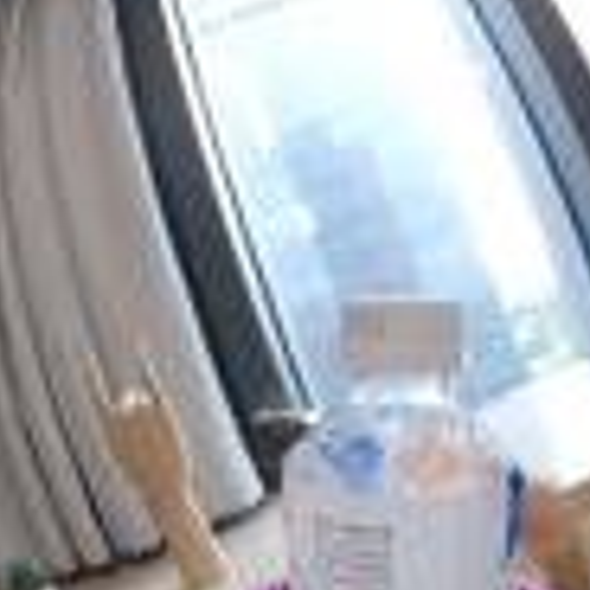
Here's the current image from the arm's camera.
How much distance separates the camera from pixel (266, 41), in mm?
1180 mm

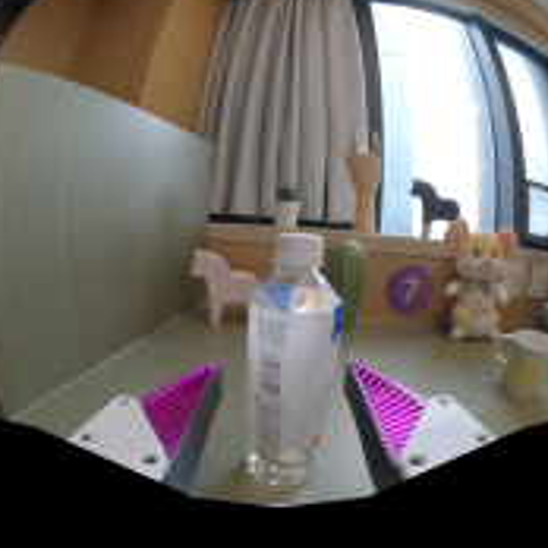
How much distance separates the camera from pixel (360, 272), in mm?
522 mm

